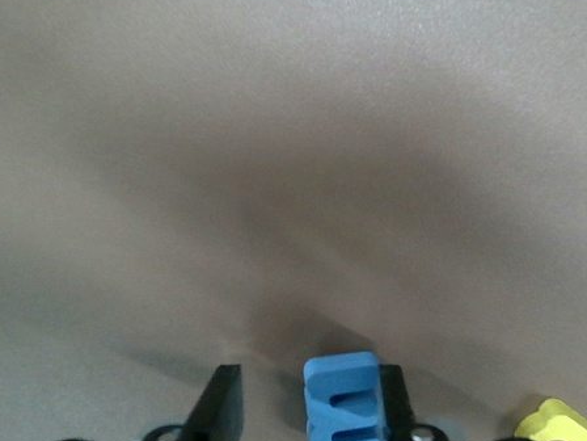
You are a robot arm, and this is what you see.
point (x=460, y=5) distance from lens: 0.124 m
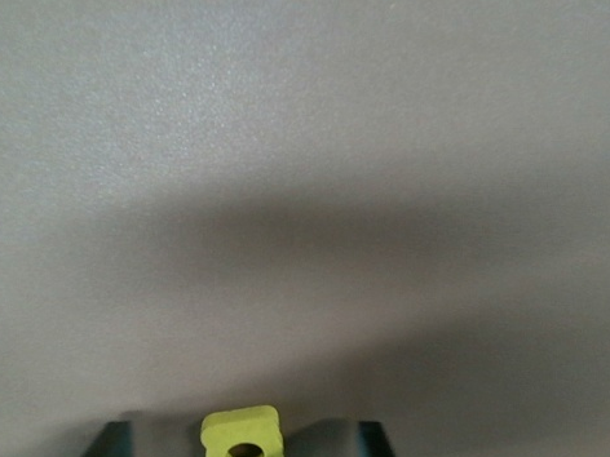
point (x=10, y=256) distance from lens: 0.143 m
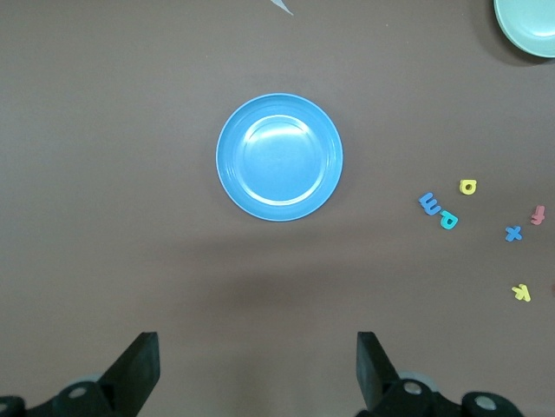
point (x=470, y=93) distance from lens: 0.541 m
